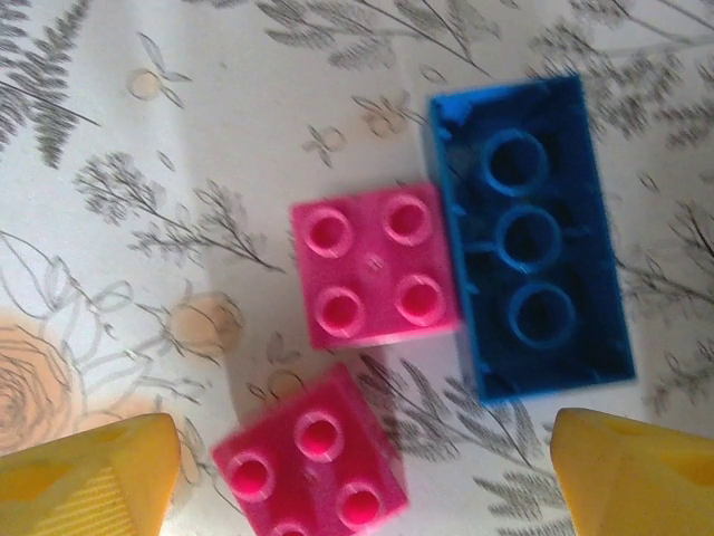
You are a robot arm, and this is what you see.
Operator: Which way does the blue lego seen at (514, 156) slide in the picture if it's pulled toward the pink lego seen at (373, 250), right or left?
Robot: left
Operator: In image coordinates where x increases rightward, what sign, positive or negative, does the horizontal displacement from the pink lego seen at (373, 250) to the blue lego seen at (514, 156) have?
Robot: positive
